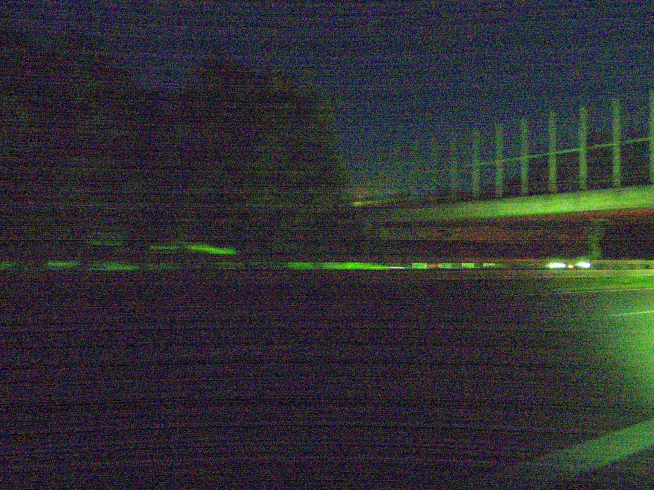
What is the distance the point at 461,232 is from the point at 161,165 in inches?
1489

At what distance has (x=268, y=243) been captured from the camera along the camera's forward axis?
32.3 meters

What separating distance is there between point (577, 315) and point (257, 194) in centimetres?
1982

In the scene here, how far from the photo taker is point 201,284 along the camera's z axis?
33.2 feet

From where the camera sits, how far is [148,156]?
26401mm

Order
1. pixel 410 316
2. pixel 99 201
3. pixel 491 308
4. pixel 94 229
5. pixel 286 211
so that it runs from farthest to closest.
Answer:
pixel 286 211 → pixel 94 229 → pixel 99 201 → pixel 491 308 → pixel 410 316

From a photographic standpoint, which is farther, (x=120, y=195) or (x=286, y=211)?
(x=286, y=211)

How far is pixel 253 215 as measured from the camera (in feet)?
98.8

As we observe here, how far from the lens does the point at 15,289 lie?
8.21 metres

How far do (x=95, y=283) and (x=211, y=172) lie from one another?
16.8 m

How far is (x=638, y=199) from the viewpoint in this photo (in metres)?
28.7

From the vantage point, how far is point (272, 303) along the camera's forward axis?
9721 millimetres

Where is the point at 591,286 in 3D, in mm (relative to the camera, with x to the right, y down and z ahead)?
(10756, 1624, 16889)

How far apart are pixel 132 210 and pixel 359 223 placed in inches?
1050

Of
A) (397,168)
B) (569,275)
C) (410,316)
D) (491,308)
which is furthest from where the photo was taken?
(397,168)

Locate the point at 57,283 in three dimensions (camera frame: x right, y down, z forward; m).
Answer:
(-5.57, 0.76, 8.07)

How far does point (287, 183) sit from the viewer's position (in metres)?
26.3

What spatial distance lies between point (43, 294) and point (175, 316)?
3076 mm

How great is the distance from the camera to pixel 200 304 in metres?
9.20

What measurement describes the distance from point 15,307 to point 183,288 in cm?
331

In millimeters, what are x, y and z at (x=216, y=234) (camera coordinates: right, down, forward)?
(-8464, -729, 30404)

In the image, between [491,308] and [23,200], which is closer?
[491,308]

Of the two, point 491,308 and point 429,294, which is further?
point 429,294
